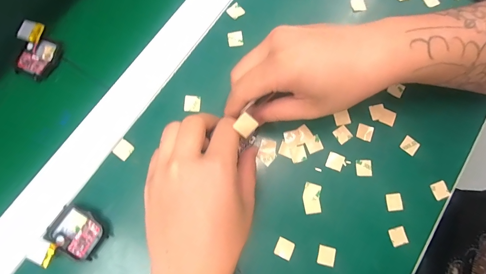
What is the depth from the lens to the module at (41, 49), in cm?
28.5
